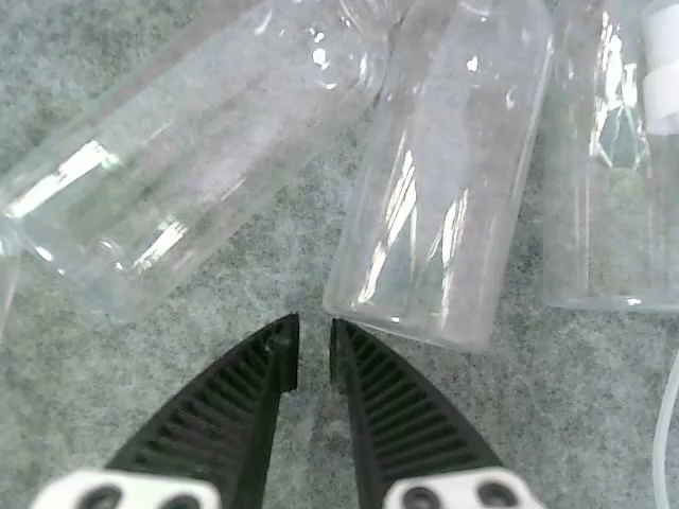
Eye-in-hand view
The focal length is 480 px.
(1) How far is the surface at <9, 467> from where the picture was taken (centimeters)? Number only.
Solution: 12.5
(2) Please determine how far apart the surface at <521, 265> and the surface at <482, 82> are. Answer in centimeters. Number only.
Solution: 5.8
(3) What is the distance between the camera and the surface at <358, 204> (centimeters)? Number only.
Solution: 14.1
